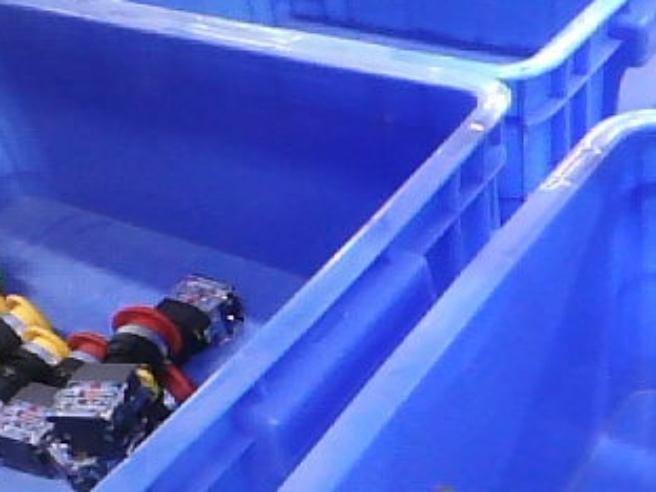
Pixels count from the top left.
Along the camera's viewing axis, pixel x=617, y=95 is 52 centimetres out.
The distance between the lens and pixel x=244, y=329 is 56 centimetres.
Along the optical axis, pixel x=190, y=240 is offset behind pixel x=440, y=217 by 23 centimetres.
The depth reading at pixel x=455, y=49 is 78 centimetres.
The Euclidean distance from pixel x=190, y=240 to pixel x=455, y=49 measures 27 centimetres.
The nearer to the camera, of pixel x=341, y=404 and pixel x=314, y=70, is pixel x=341, y=404.
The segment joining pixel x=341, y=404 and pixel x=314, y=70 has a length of 18 centimetres.
